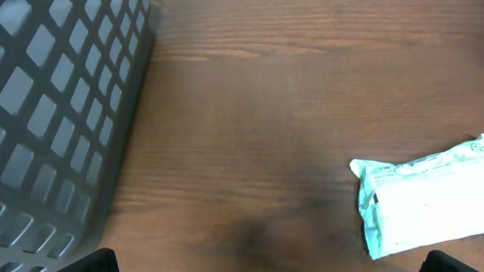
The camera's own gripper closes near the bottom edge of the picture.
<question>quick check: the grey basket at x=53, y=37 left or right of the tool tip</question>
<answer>It's left for the grey basket at x=53, y=37.</answer>
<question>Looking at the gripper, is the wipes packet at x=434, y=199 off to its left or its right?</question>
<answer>Should be right.</answer>
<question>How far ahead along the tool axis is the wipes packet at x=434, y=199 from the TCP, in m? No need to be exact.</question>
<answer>The wipes packet at x=434, y=199 is 0.13 m ahead.</answer>
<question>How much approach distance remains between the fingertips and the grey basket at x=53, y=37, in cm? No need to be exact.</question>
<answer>Roughly 14 cm ahead of the tips.</answer>
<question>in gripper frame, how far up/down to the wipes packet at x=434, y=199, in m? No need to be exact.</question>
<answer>It's 0.06 m down in the gripper's frame.</answer>
